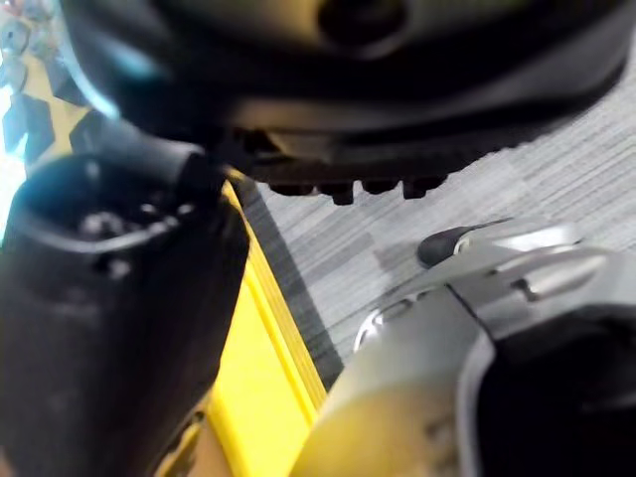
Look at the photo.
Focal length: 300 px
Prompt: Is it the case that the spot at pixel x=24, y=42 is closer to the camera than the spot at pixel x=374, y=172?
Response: No

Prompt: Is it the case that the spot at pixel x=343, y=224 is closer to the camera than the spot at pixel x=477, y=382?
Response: No

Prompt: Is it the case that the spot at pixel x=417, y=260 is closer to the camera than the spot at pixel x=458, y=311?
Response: No

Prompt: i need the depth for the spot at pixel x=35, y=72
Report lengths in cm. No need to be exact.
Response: 63 cm

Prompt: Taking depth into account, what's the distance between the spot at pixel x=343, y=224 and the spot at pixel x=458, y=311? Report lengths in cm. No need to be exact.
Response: 52 cm

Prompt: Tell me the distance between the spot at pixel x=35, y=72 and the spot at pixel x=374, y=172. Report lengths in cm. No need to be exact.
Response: 93 cm

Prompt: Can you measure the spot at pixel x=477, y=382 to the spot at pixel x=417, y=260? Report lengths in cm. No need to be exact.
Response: 50 cm

